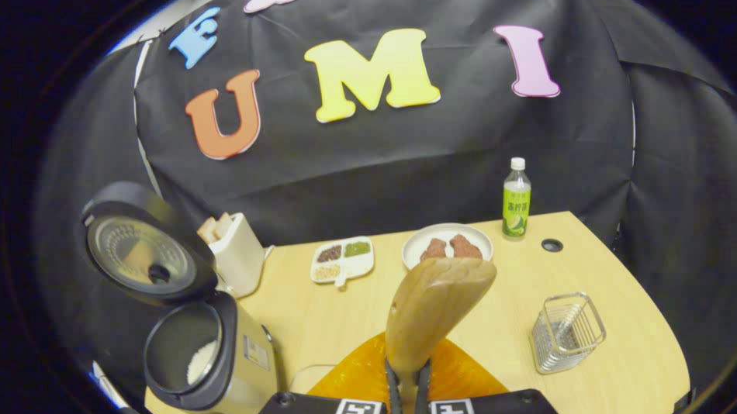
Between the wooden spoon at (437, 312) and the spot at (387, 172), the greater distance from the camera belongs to the spot at (387, 172).
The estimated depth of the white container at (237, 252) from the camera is 52.5 cm.
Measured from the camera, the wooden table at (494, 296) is 38.7 cm away.
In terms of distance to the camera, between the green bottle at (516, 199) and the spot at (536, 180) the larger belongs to the spot at (536, 180).
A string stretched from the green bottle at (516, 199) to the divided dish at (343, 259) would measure 43.3 cm.
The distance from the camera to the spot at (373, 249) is 62.8 cm.
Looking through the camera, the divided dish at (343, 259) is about 59.4 cm away.
